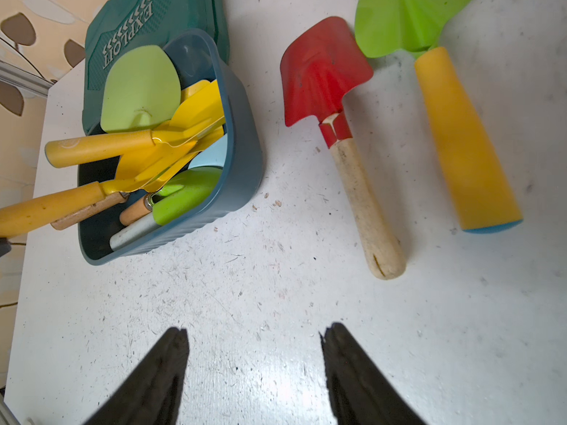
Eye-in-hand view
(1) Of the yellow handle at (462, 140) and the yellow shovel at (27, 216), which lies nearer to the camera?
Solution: The yellow handle.
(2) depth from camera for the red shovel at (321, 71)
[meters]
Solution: 0.185 meters.
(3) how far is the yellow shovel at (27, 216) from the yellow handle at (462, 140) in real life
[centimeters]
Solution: 31.0 centimeters.
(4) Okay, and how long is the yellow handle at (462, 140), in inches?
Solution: 3.9 inches.
